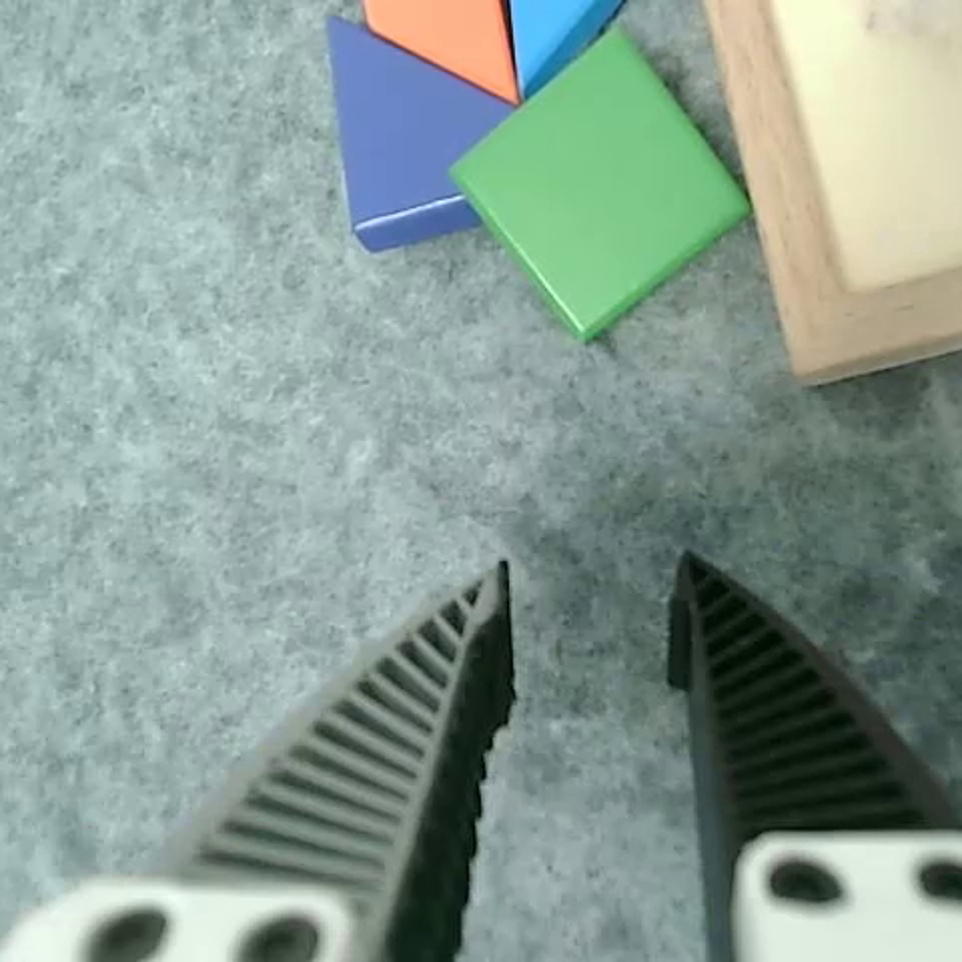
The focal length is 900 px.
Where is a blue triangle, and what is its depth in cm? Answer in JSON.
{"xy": [411, 119], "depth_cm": 16.0}
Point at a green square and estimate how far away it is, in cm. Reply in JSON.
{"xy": [598, 181], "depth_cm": 14.3}
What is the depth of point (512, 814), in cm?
14.5
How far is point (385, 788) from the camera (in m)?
0.09
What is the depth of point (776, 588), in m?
0.14
